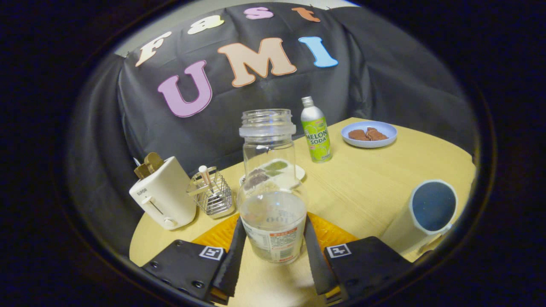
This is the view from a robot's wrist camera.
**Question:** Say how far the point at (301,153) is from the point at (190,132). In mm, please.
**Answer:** 524

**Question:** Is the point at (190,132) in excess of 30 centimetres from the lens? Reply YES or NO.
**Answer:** YES

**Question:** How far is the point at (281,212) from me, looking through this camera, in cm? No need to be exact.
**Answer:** 10

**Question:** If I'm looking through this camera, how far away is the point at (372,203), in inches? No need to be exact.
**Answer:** 8

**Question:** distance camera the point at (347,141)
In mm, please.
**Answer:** 404

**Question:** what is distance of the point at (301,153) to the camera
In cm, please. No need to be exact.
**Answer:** 45

